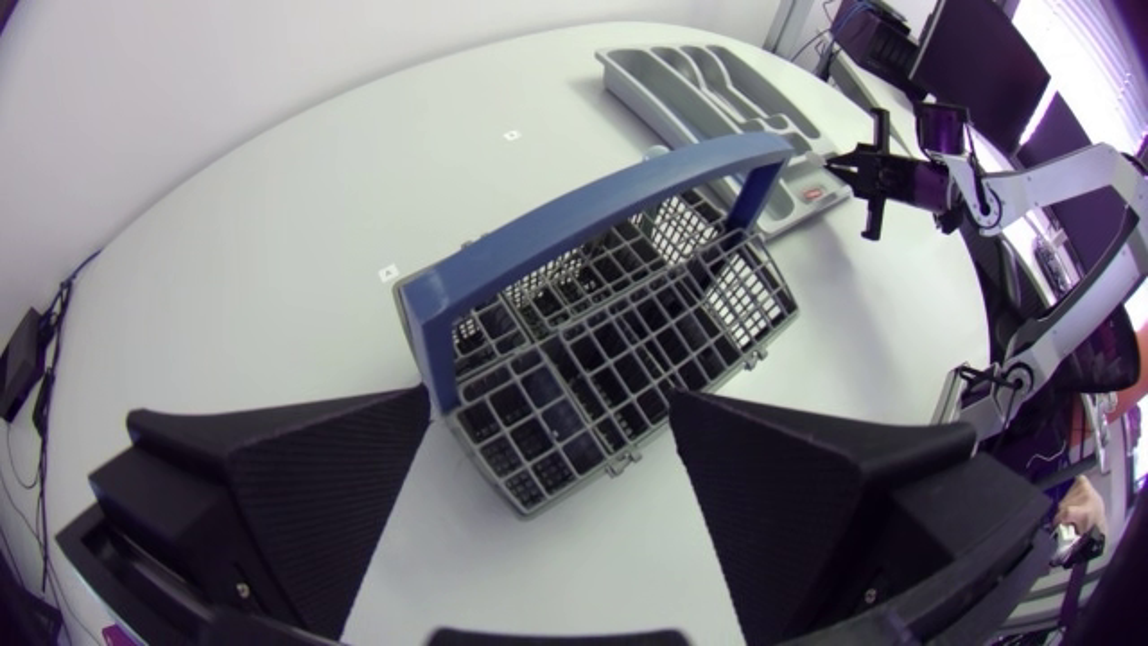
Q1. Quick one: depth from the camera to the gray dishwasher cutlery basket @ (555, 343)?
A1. Roughly 21 cm from the viewpoint.

